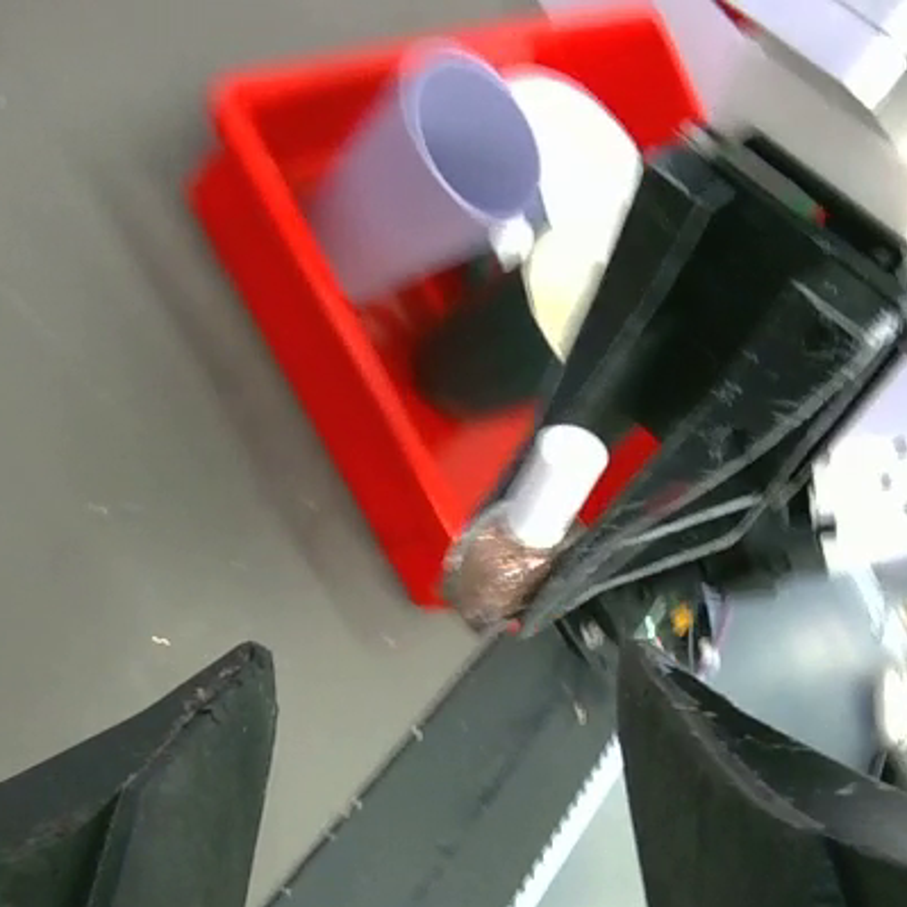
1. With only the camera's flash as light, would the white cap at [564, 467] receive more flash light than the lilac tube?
Yes.
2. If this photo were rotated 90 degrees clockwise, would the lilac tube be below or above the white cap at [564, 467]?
Above.
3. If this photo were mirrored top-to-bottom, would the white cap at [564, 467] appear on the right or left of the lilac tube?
Right.
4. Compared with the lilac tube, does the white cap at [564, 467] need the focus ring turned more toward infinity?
No.
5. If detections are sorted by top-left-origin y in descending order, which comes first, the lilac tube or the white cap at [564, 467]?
The white cap.
